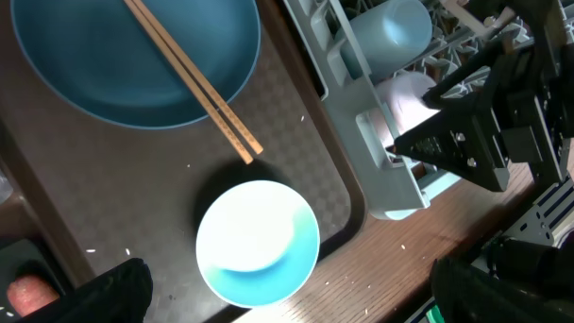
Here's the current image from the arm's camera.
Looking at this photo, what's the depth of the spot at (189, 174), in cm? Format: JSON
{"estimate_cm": 32.2}
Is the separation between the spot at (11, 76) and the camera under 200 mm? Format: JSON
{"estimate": false}
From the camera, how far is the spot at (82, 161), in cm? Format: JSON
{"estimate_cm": 29.2}
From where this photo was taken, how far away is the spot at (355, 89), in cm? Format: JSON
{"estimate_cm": 31.0}
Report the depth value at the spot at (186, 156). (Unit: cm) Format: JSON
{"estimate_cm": 32.2}
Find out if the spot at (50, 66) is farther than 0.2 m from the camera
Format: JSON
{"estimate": true}
